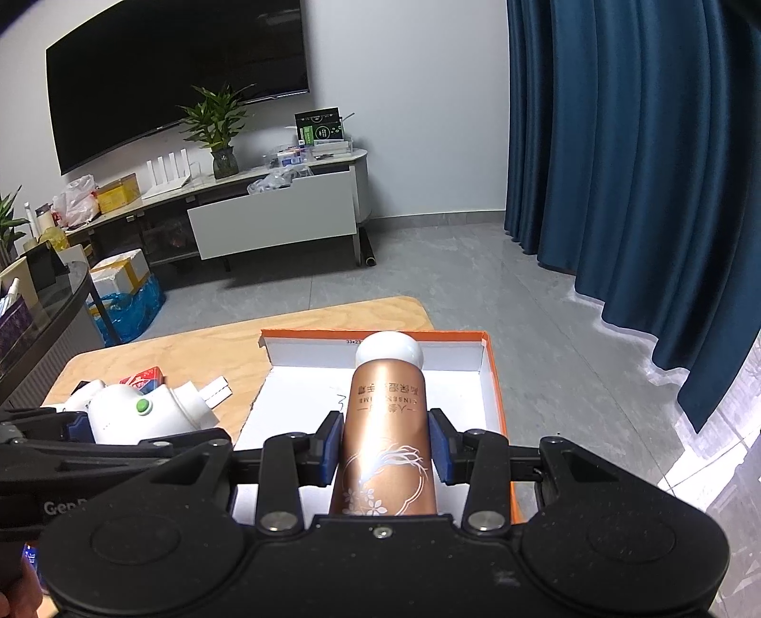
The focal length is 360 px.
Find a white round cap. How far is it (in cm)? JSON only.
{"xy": [386, 344], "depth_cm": 14.9}
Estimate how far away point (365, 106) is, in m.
1.320
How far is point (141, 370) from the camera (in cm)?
38.7
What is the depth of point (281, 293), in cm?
129.5
